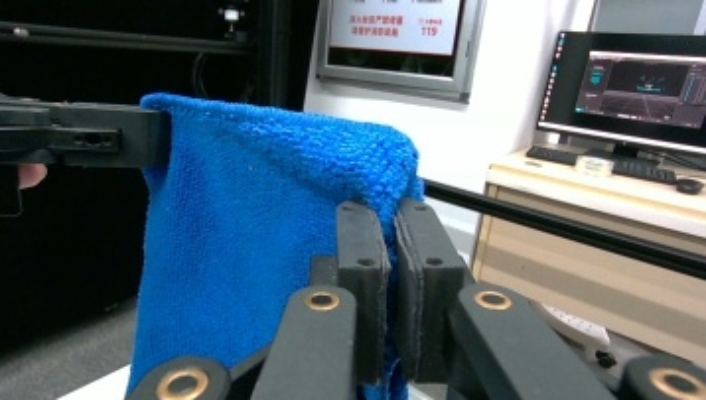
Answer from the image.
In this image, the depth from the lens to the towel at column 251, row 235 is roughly 0.16 metres.
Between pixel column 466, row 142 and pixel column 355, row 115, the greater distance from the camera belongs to pixel column 355, row 115.
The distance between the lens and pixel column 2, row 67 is 1.01 metres.
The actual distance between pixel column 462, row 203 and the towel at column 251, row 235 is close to 1.01 metres.
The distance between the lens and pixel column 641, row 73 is 1.43 metres.
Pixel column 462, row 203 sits 1.12 metres from the camera.
